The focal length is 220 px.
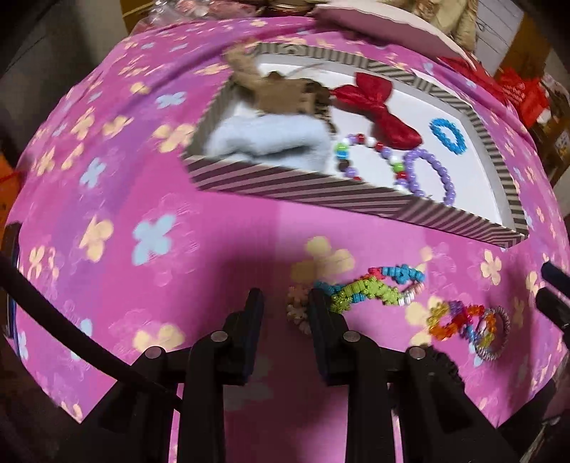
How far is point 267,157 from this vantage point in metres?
0.136

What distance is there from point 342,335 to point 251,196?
0.112 m

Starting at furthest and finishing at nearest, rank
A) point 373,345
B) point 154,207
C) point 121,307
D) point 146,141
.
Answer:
point 146,141 > point 154,207 > point 121,307 > point 373,345

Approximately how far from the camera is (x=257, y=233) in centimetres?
14.4

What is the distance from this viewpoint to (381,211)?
14.3cm

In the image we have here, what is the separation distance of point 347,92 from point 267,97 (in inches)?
3.75

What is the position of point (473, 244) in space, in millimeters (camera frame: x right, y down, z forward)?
(180, 5, 153)

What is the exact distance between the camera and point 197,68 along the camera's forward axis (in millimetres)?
227

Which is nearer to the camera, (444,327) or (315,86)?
(444,327)

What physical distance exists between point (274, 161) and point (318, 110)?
8.6 centimetres

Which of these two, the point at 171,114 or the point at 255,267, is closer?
the point at 255,267

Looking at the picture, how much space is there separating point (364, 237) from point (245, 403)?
13.6 centimetres

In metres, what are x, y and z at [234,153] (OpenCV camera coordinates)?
(-0.033, -0.055, 0.130)

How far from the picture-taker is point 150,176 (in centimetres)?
15.6

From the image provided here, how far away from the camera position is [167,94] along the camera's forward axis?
0.663ft

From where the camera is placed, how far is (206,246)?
13.9cm

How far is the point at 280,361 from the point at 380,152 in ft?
0.607

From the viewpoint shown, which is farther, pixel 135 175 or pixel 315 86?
pixel 315 86

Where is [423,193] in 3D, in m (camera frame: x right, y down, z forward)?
(0.117, -0.039, 0.158)

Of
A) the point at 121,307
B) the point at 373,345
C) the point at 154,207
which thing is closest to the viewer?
the point at 373,345

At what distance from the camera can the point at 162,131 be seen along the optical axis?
0.543 feet

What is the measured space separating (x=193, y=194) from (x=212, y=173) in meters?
0.033

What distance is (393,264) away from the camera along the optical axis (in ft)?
0.465
